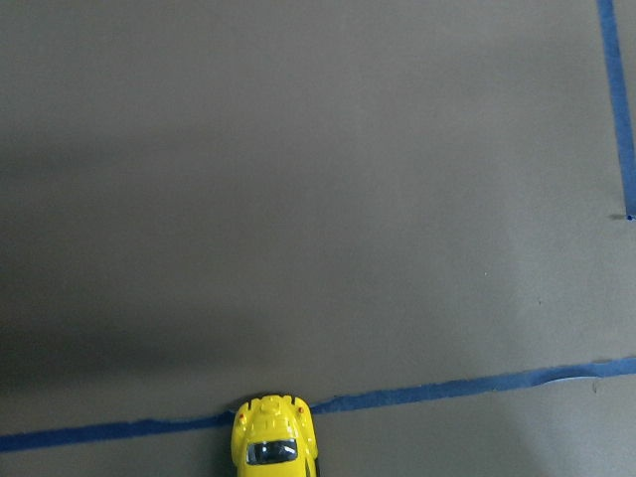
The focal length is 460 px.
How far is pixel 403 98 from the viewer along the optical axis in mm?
272

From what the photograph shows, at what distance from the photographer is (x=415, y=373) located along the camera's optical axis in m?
0.271

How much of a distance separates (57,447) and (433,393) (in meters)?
0.221

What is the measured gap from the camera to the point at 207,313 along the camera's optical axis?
0.878 ft

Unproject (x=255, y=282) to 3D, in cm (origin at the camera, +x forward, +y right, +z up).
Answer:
(26.9, -3.7, -2.7)

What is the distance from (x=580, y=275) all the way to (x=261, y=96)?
0.217 meters

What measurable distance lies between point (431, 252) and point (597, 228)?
0.333 feet

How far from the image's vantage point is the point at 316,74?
270 millimetres

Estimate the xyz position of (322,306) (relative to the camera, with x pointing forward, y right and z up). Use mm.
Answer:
(270, 2, -41)

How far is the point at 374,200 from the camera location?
27.1 centimetres

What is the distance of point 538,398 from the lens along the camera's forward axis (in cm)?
27.3

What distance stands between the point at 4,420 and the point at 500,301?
297 mm

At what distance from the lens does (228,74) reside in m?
0.269

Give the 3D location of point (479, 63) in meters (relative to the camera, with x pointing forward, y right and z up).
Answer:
(0.273, 0.095, 0.103)

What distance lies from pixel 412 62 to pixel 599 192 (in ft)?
0.447

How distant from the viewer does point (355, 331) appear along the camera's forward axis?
270 mm

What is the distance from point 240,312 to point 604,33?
27.4 centimetres

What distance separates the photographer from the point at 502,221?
273 mm
